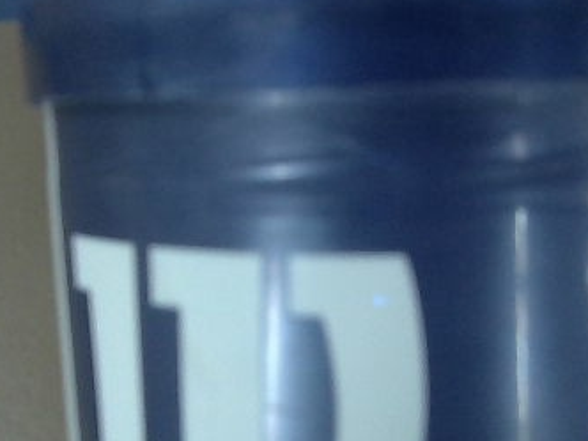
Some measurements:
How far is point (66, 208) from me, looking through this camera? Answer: Point (66, 208) lies at roughly 9.4 cm from the camera.
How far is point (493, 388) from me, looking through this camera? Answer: Point (493, 388) lies at roughly 8.0 cm from the camera.
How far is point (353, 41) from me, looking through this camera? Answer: Point (353, 41) lies at roughly 7.4 cm from the camera.
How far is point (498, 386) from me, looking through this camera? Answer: Point (498, 386) lies at roughly 8.1 cm from the camera.
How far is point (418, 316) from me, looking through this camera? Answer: Point (418, 316) lies at roughly 7.5 cm from the camera.
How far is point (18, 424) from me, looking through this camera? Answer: Point (18, 424) lies at roughly 14.3 cm from the camera.
